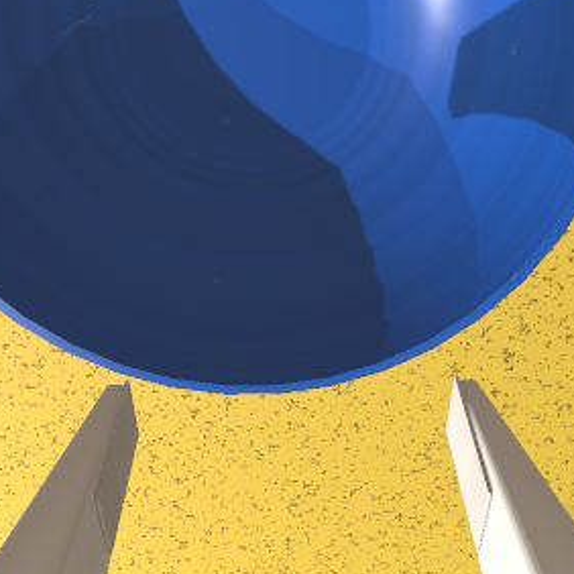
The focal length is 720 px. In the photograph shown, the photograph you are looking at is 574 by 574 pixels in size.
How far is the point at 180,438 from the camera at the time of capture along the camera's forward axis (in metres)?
0.267

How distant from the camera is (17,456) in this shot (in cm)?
27.3

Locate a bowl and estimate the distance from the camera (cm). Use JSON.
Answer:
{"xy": [231, 23], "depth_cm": 18.3}

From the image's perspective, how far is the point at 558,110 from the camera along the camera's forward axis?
0.159 meters

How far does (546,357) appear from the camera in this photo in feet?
0.798

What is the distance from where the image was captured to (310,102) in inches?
7.62

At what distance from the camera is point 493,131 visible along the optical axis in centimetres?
17.6
